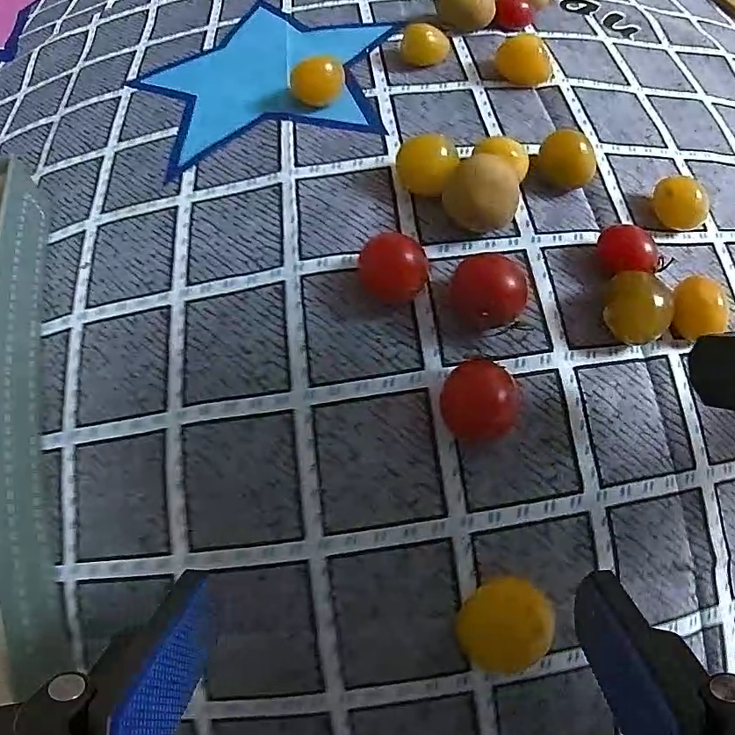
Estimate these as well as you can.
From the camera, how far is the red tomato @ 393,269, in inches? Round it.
6 in.
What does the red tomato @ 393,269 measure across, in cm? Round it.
2 cm.
